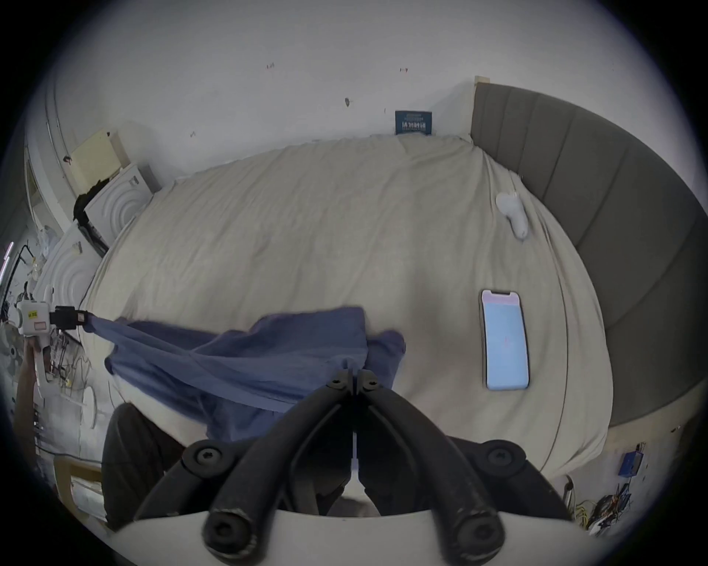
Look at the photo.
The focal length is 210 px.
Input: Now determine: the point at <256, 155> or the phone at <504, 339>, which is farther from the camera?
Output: point at <256, 155>
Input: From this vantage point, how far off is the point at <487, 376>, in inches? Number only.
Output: 8.2
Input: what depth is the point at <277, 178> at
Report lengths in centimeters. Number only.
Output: 58.9
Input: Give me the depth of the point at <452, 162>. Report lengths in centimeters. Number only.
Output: 52.3
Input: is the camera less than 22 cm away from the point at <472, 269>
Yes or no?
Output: No
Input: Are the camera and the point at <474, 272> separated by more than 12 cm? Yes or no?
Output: Yes
